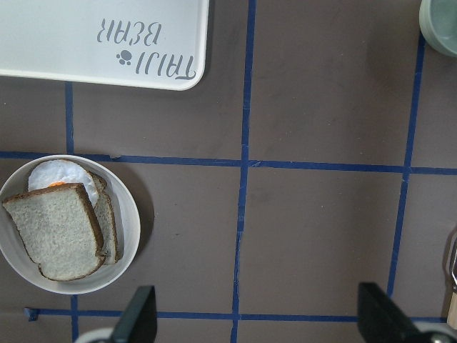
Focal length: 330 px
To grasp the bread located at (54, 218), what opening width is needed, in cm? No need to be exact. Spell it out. Eleven centimetres.
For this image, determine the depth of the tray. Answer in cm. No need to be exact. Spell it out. Forty-four centimetres.
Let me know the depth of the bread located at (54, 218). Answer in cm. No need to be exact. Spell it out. Forty-three centimetres.
